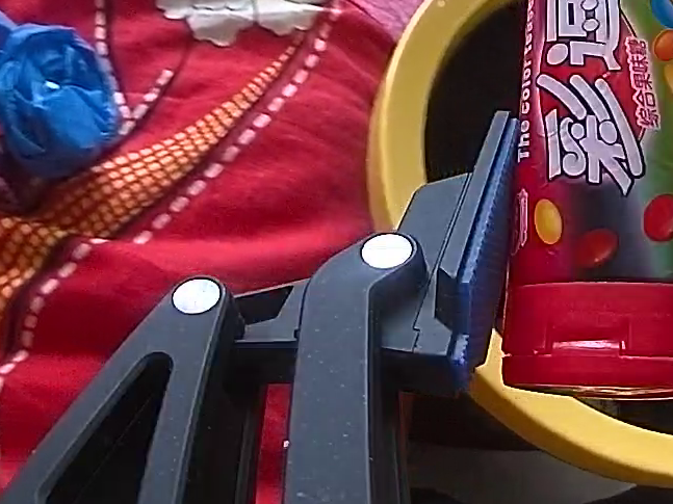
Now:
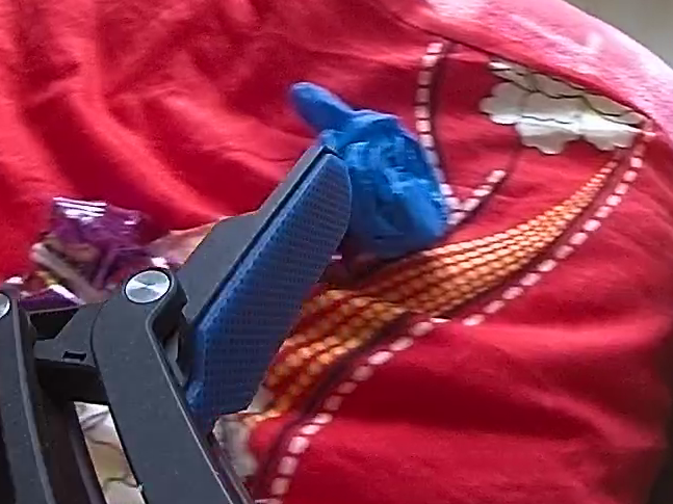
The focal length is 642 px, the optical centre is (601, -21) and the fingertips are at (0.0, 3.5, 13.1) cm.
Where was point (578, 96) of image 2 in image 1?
out of view
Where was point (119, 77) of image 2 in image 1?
out of view
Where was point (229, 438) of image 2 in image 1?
out of view
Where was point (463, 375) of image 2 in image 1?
[126, 299]
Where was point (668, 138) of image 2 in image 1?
[367, 14]
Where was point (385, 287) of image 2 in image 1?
[58, 210]
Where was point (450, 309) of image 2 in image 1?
[118, 227]
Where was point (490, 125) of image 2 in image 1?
[163, 22]
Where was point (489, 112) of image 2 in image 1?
[163, 8]
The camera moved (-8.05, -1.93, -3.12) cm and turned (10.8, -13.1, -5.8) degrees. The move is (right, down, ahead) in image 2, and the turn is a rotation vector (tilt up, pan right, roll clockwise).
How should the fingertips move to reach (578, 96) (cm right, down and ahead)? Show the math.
In image 1: out of view, so can't triangulate
Depth by eye ~ 30.6 cm
Right of the camera = (x - centre x) * depth / focal length = (578 - 601) * 30.6 / 642 = -1.1 cm
Down from the camera = (y - centre y) * depth / focal length = (96 - (-21)) * 30.6 / 642 = 5.6 cm
Offset = (right, down, depth) - fingertips = (-1.1, 5.6, 30.6) - (0.0, 3.5, 13.1) = (-1.1, 2.1, 17.5) cm
Would the fingertips close on that exact spot? no
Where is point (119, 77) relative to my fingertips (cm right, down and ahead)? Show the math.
In image 1: out of view, so can't triangulate
Depth by eye ~ 22.1 cm
Right of the camera ~ -21.3 cm
Down from the camera ~ 4.3 cm
Offset = (right, down, depth) - fingertips = (-21.3, 4.3, 22.1) - (0.0, 3.5, 13.1) = (-21.3, 0.8, 9.0) cm
Would the fingertips close on that exact spot? no
